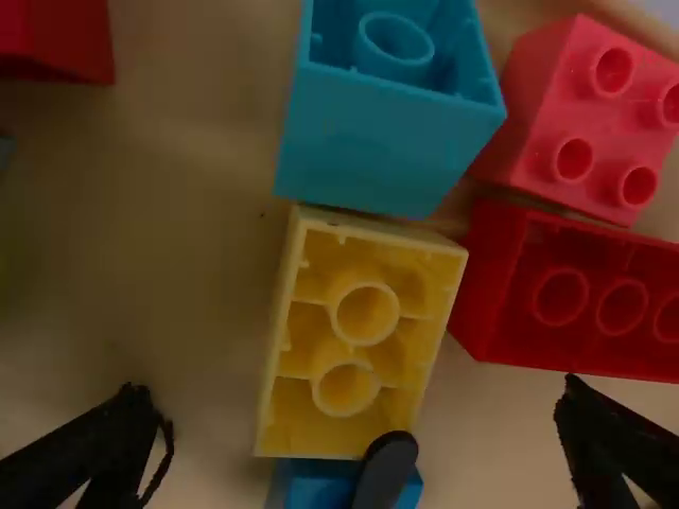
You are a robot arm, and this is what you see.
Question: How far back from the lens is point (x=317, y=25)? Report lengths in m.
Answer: About 0.072 m.

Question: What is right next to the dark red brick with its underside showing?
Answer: The yellow brick is just to its left, and the pinkish red brick is just above it.

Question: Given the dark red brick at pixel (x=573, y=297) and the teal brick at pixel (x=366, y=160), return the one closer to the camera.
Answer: The teal brick is nearer the lens.

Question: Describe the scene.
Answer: Several plastic toy bricks in yellow, blue, red and pinkish red lie on a light brown surface. Some are turned so that their hollow undersides show. Black gripper parts reach in from the lower edges of the view.

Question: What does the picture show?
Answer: It shows a close view of colourful toy building bricks on a light brown surface, with parts of a black gripper at the edges.

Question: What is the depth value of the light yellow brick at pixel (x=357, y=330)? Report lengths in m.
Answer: Looks like 0.083 m.

